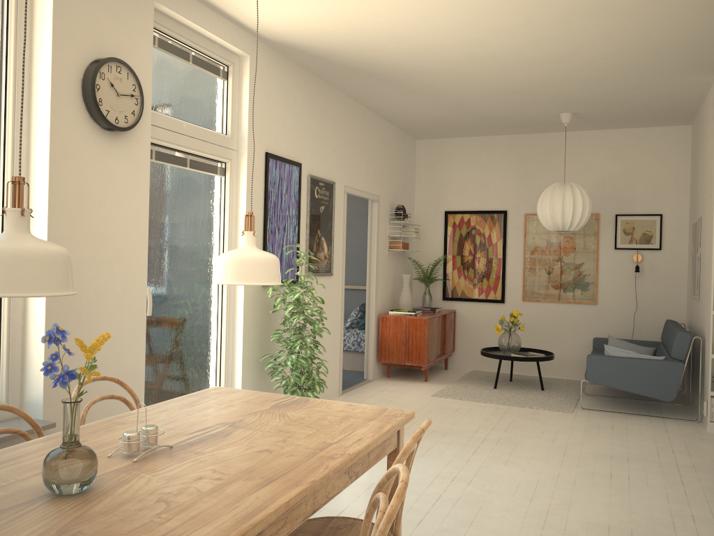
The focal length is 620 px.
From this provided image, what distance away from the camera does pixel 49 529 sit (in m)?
1.23

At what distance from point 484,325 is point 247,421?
19.4 feet

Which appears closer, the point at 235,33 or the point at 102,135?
the point at 102,135

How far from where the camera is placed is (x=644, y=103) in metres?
5.97

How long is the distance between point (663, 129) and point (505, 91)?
2.41 m

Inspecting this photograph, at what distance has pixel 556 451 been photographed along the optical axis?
14.3 ft

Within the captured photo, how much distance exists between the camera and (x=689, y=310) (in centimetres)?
649

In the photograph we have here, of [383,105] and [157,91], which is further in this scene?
[383,105]

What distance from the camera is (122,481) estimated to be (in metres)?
1.50

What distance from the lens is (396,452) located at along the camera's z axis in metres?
2.19

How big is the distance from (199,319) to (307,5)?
2.14 m

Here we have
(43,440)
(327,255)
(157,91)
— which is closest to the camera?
(43,440)

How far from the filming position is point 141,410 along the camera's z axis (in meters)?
2.19

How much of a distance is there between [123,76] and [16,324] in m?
1.35

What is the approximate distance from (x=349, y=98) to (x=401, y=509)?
4.68m

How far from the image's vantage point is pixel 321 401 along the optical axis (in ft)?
7.89

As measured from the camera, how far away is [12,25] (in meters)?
2.86

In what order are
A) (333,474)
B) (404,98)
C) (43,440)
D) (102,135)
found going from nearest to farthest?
1. (333,474)
2. (43,440)
3. (102,135)
4. (404,98)

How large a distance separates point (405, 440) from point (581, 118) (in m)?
4.09

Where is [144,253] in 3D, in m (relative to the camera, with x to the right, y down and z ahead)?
(-1.19, -0.05, 3.47)

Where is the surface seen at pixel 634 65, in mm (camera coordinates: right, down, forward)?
(2179, -1553, 4850)

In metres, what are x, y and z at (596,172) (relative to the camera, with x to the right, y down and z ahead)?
(2.78, -1.06, 7.17)

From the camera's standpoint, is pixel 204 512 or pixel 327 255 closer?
pixel 204 512
